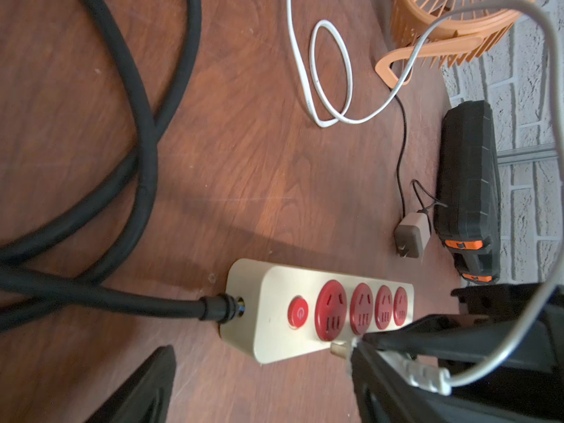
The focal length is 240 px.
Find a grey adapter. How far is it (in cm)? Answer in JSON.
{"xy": [412, 238], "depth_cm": 28.9}
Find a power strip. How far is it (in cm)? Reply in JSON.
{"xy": [272, 289], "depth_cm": 11.5}
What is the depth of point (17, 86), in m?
0.075
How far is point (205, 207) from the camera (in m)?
0.122
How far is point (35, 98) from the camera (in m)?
0.078
